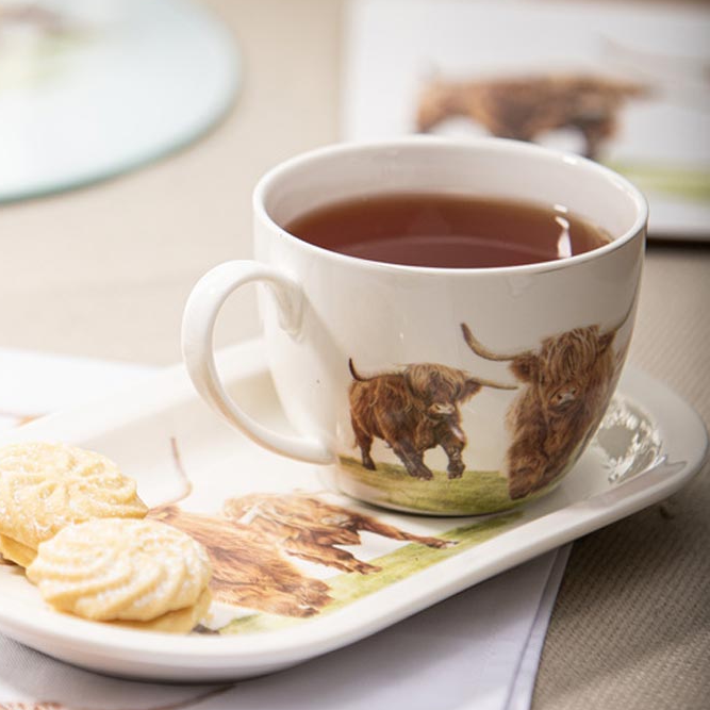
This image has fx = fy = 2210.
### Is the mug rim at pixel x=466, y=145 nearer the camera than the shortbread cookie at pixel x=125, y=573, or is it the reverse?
shortbread cookie

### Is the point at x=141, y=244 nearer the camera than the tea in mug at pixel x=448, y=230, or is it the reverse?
tea in mug at pixel x=448, y=230

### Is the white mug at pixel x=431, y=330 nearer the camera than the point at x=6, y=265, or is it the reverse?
white mug at pixel x=431, y=330

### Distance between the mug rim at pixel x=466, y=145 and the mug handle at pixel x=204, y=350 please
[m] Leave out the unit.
0.112

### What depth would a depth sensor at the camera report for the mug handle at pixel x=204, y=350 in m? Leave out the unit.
0.577

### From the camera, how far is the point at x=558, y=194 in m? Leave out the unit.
0.624

